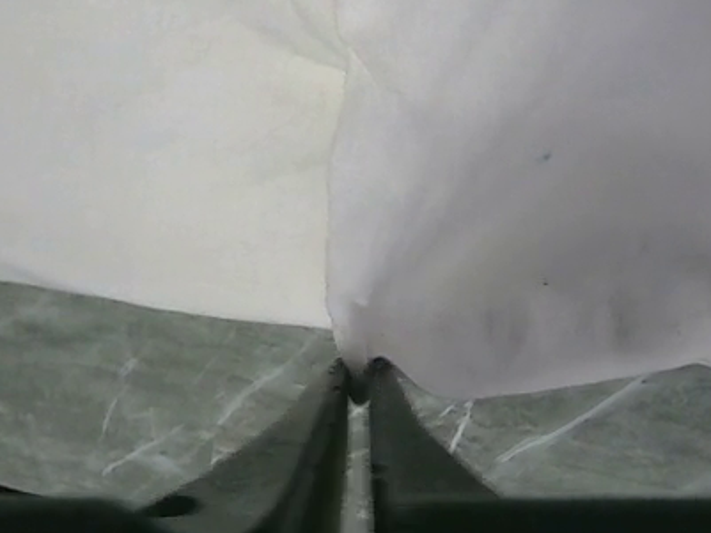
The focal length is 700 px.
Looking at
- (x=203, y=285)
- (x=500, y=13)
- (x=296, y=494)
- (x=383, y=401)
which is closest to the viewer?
(x=296, y=494)

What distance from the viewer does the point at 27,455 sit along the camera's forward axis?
0.276 meters

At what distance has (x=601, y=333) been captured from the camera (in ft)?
0.544

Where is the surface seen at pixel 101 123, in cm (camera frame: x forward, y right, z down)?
(17.4, -6.2, -3.5)

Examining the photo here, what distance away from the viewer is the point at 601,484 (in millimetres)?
232

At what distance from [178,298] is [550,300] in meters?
0.102

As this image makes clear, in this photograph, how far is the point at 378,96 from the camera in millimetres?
145

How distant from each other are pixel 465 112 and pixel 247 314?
86 millimetres

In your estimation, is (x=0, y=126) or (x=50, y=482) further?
(x=50, y=482)

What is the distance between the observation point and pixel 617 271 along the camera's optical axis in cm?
16.2

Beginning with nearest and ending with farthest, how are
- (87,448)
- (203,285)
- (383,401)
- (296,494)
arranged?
(296,494), (383,401), (203,285), (87,448)

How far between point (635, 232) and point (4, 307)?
0.192 m

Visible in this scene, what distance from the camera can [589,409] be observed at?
21.3 centimetres

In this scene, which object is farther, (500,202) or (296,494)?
(500,202)

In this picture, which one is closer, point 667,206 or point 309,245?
point 667,206

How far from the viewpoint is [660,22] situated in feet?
0.435

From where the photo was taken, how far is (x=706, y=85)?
139 mm

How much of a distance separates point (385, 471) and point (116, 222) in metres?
0.133

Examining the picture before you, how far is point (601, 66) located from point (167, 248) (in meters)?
0.121

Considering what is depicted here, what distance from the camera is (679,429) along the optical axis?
211mm

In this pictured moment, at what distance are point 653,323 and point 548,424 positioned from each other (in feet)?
0.218

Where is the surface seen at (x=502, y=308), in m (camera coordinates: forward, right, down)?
(0.164, 0.035, 0.010)

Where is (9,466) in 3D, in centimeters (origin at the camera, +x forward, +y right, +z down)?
(28.2, -14.0, 8.1)
